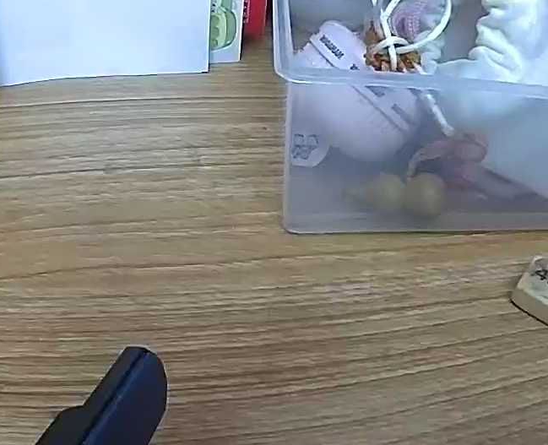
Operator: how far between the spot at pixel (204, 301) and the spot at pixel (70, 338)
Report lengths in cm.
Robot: roughly 4.9 cm
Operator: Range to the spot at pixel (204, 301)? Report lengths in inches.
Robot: roughly 7.0 in
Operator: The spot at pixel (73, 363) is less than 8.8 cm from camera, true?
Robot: no
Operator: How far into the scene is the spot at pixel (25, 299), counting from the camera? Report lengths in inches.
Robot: roughly 6.8 in
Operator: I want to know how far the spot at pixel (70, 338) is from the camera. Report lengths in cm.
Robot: roughly 16.3 cm
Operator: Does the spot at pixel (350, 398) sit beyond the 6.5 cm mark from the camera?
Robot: yes
